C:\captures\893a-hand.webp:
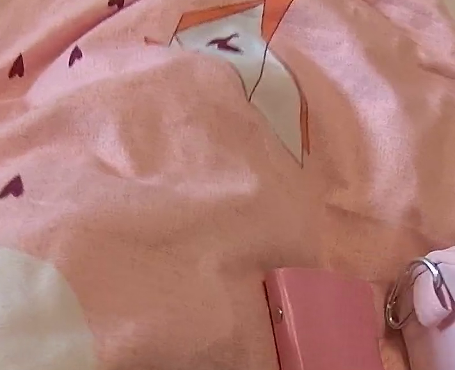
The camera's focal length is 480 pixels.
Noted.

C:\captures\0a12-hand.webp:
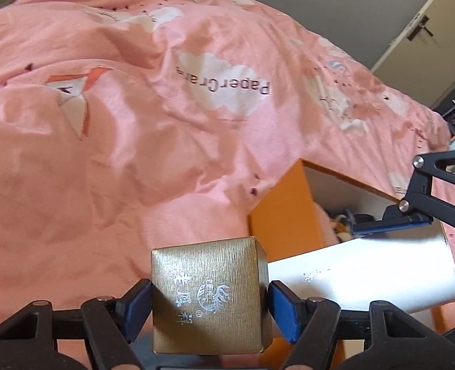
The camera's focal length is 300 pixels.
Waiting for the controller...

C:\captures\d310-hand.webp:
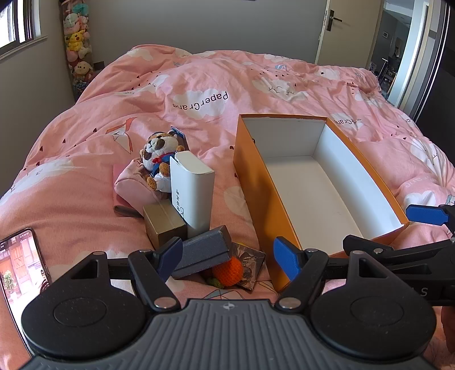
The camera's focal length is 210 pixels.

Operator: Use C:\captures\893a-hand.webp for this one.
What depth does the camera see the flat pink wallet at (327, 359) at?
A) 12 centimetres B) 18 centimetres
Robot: B
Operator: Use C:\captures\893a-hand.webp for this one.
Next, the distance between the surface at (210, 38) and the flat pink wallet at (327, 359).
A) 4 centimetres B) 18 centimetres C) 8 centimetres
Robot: B
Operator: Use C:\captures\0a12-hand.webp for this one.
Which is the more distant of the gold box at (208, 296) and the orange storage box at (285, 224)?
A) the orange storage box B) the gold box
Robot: A
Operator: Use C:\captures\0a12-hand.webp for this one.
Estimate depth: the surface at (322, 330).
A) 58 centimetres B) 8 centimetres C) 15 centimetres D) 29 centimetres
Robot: B
